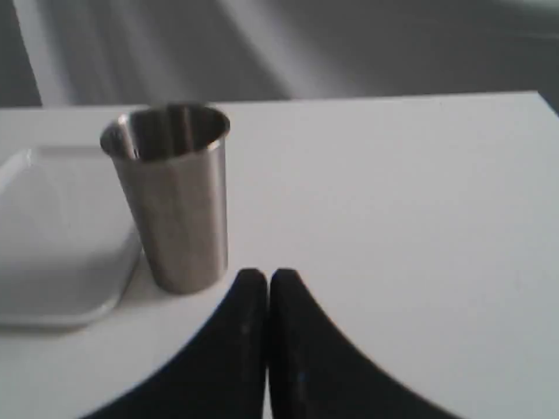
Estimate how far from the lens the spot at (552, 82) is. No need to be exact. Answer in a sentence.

Measured from the camera, the spot at (552, 82) is 1.20 m away.

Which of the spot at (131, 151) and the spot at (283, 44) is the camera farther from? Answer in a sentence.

As for the spot at (131, 151) and the spot at (283, 44), the farther away is the spot at (283, 44).

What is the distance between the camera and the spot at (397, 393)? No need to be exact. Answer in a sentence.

Seen from the camera, the spot at (397, 393) lies at a depth of 0.07 m.

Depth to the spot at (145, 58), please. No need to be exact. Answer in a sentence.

The spot at (145, 58) sits 1.12 m from the camera.

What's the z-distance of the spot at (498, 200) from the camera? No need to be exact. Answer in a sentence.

Along the camera's viewing axis, the spot at (498, 200) is 0.50 m out.

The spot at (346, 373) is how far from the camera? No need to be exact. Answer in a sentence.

The depth of the spot at (346, 373) is 0.08 m.

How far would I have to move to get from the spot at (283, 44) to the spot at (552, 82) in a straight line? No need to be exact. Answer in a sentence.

Measured in 3D, the distance from the spot at (283, 44) to the spot at (552, 82) is 0.62 m.

